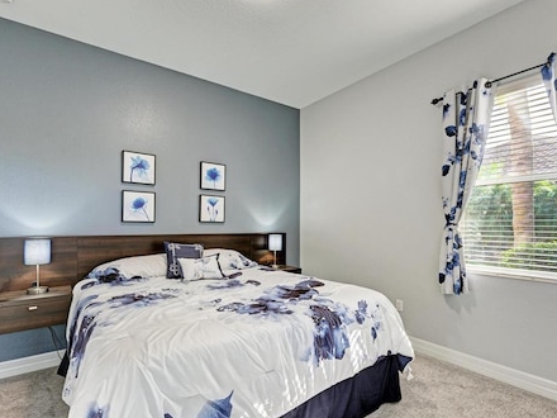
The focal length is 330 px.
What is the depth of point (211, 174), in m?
3.81
